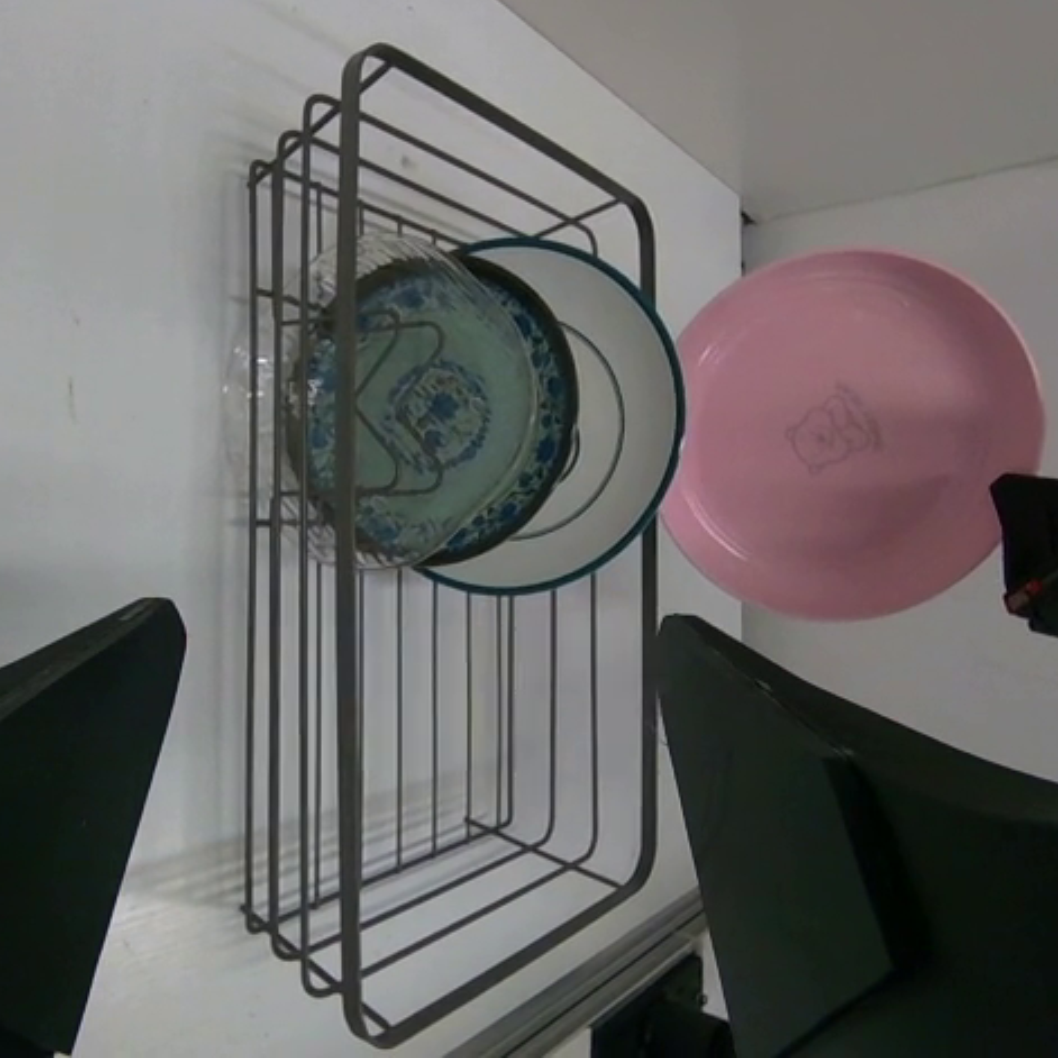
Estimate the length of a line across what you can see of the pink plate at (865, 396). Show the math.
Real size ≈ 19.4 cm
Edge pixels: (837, 619), (875, 250)
Apparent size = sqrt((875 - 837)^2 + (619 - 250)^2) = 371 px
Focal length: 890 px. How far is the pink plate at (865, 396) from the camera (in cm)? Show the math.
Depth = focal length * real size / apparent size = 890 * 19.4 / 371 = 46.5 cm
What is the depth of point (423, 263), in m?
0.416
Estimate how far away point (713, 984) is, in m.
0.842
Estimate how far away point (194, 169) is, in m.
0.414
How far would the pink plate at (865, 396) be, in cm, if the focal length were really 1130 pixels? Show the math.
Depth = focal length * real size / apparent size = 1130 * 19.4 / 371 = 59.1 cm
